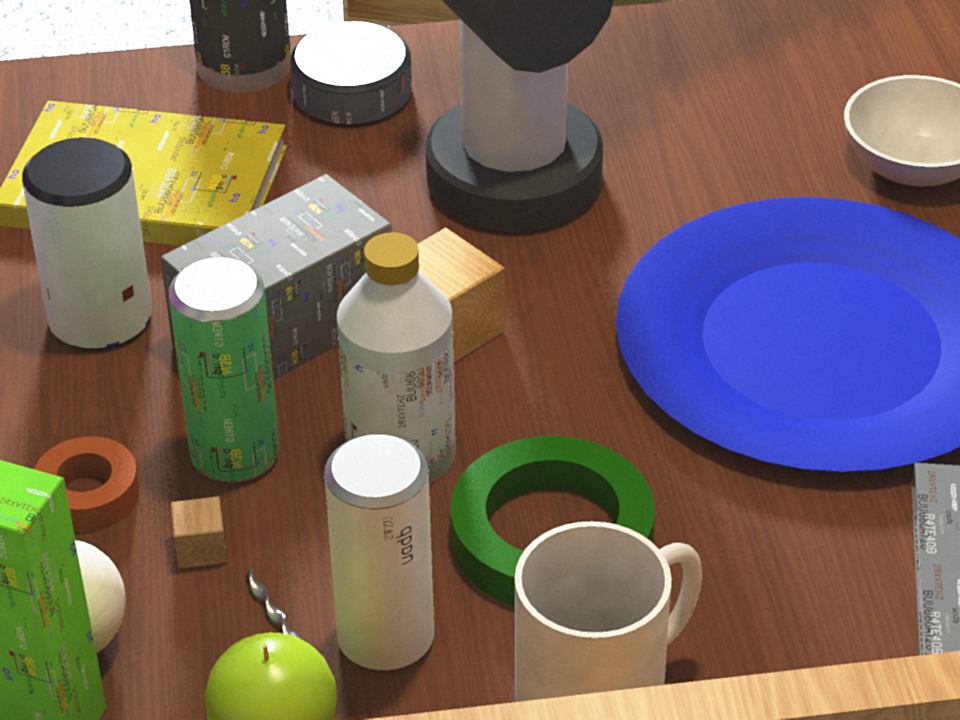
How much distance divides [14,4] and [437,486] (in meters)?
1.682

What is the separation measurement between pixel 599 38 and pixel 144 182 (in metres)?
0.366

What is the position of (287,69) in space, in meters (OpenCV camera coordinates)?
(-0.138, -0.209, 1.671)

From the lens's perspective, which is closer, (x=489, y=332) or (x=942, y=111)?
(x=489, y=332)

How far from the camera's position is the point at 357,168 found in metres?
1.589

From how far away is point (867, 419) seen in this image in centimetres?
139.3

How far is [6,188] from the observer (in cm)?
154.6

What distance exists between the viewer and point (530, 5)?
1.421 meters

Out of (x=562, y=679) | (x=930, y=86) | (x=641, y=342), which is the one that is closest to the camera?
(x=562, y=679)

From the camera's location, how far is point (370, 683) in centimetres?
125.2

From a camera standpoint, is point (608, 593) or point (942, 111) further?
point (942, 111)

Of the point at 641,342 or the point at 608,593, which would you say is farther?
the point at 641,342

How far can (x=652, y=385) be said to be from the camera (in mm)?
1403

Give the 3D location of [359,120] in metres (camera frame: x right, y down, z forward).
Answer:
(-0.084, -0.167, 1.618)

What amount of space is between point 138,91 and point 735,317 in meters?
0.479

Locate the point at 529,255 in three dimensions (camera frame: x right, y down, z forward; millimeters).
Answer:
(32, -68, 1518)

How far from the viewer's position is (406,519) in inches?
46.50

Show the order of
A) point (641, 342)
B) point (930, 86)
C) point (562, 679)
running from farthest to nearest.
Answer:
point (930, 86) → point (641, 342) → point (562, 679)

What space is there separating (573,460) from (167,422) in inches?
9.91

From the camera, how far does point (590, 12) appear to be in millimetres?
1450

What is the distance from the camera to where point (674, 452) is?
1.381m

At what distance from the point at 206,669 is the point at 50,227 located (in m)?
0.298

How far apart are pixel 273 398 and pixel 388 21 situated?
50.37 inches
